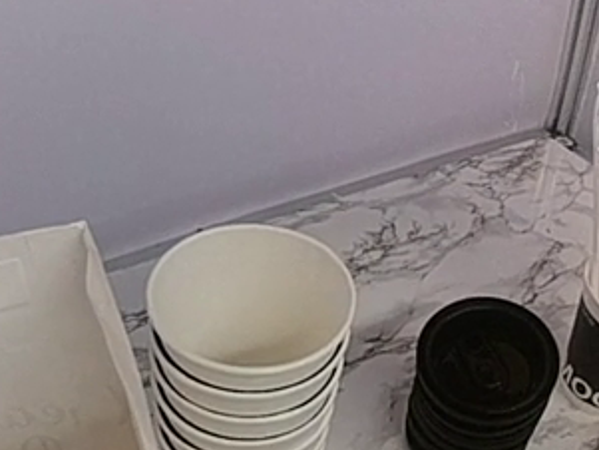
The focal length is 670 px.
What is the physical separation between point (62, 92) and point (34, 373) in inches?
14.03

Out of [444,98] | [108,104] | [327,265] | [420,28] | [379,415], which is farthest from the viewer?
[444,98]

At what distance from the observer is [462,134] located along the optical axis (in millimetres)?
826

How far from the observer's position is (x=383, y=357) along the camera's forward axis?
53.3cm

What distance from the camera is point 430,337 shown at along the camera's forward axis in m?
0.406

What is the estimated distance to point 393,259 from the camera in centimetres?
63.4

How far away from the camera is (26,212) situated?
0.571 m

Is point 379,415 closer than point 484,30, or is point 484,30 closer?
point 379,415

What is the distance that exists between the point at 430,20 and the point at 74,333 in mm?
588

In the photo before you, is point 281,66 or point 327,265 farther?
point 281,66

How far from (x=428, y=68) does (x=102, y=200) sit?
1.262 feet

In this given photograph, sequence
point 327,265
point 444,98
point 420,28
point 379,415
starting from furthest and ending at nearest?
point 444,98
point 420,28
point 379,415
point 327,265

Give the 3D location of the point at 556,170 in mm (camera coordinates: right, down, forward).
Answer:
(315, -72, 788)

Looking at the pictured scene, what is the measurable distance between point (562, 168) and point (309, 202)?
331 millimetres

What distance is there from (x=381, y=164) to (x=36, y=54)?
1.373 ft

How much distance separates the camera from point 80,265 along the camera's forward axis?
0.707 feet

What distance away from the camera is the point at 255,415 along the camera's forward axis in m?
0.270

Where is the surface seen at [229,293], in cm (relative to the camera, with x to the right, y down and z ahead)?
(-3.2, 3.2, 30.8)

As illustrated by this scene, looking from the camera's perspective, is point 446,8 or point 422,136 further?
point 422,136

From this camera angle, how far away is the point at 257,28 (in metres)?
0.603

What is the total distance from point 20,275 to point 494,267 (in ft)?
1.641

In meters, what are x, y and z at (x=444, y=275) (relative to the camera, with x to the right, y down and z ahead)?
(0.135, 0.046, 0.616)

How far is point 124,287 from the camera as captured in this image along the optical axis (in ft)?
1.947
